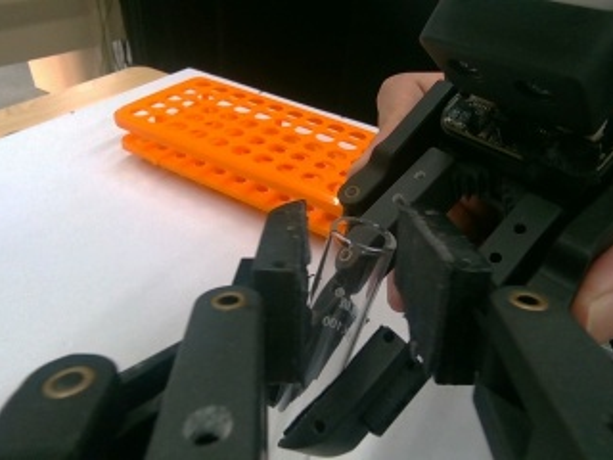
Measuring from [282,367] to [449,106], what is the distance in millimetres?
92

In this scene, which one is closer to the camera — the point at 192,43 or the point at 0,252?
the point at 0,252

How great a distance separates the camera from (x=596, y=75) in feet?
0.260

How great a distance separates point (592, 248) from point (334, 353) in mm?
65

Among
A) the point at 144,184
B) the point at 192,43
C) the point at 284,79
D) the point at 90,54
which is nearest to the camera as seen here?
the point at 144,184

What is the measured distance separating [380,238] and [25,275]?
280mm

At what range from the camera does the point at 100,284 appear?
28.1 cm

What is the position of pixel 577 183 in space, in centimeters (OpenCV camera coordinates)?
(6.7, -1.2, 10.2)

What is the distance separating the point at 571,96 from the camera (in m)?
0.085

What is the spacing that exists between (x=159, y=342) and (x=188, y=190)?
160mm

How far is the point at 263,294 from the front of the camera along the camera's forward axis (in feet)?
0.253

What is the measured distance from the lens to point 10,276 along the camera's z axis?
0.278m

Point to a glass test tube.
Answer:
(349,288)

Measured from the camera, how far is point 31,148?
40.0 cm

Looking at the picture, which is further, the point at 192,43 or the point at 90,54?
the point at 90,54

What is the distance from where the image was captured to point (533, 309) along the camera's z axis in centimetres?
6.8

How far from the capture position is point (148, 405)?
0.217ft

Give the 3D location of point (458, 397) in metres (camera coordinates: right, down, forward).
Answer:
(0.089, 0.098, 0.242)
